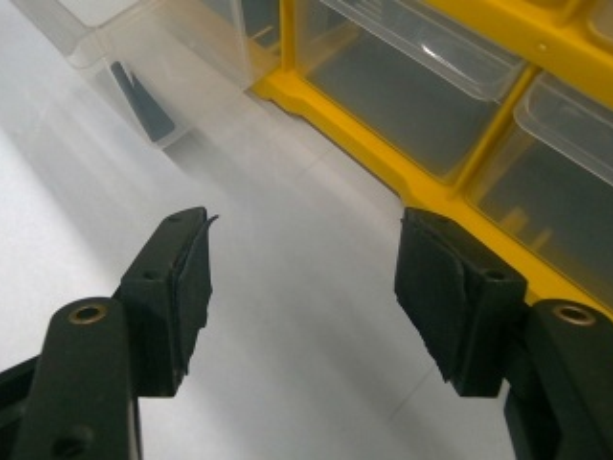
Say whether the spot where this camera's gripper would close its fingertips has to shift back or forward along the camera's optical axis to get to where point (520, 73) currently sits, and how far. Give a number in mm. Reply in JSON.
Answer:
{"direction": "forward", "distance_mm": 28}

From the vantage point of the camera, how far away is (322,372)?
19.5 centimetres

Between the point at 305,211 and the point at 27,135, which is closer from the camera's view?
the point at 305,211

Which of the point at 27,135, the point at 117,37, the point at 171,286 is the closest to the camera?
the point at 171,286

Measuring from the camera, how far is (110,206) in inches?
9.16

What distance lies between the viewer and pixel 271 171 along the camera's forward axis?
0.246 meters

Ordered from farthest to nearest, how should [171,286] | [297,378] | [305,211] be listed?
[305,211] → [297,378] → [171,286]

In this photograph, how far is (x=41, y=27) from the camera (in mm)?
164

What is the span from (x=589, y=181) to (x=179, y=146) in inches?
8.14

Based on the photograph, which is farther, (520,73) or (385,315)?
(385,315)

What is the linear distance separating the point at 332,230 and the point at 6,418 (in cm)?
18.0

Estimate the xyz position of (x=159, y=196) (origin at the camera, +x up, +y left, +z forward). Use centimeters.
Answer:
(2.0, 8.5, 23.6)

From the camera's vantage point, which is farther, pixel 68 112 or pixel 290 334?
pixel 68 112

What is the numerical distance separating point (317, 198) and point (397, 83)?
0.076 metres

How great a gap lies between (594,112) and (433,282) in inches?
3.33

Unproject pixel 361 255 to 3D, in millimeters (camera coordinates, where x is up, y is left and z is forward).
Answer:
(-14, -28, 223)

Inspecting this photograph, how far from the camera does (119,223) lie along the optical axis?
22.8cm

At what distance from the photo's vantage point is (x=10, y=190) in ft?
0.772

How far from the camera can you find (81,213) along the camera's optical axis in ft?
0.754

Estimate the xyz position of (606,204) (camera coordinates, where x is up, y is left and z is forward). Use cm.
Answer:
(0.9, -10.6, 15.6)

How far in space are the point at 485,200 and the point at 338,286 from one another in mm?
80

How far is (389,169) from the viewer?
0.727ft

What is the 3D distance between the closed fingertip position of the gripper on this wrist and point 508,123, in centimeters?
10.2

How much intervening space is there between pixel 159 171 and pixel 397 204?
14.0 centimetres

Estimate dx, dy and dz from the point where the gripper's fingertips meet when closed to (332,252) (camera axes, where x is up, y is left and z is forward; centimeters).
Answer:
(-0.5, -1.4, 11.1)

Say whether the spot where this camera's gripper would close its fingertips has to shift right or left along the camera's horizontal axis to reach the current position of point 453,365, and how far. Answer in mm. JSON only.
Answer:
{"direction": "right", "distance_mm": 29}

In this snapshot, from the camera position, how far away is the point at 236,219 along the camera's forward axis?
0.231m
